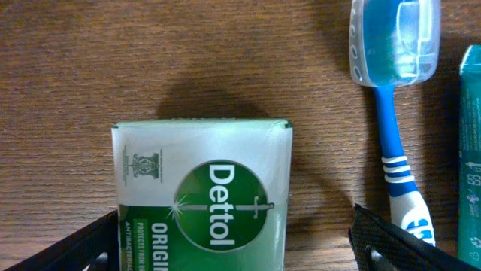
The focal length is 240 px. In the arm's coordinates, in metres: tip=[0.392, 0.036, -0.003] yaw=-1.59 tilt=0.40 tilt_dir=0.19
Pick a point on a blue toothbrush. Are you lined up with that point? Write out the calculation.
Blue toothbrush: at (394, 30)
Spot straight below the gripper: (238, 222)
Offset right in the image ≈ 0.048 m
Offset up in the image ≈ 0.067 m
Image right, in the arm's axes = (cos(yaw), sin(yaw)) = (cos(-1.59), sin(-1.59)) = (-0.019, -1.000)
Image up, in the arm's axes = (-sin(yaw), cos(yaw)) = (1.000, -0.019)
Move = offset right · image right + offset up · image up = 0.048 · (-0.019, -1.000) + 0.067 · (1.000, -0.019) = (0.066, -0.049) m
Goal = tip + move = (0.392, 0.036) + (0.066, -0.049) = (0.458, -0.013) m
Length of the move = √(0.066² + (-0.049)²) = 0.082 m
Lined up (within 0.02 m)? 0.082 ≥ 0.02, so no
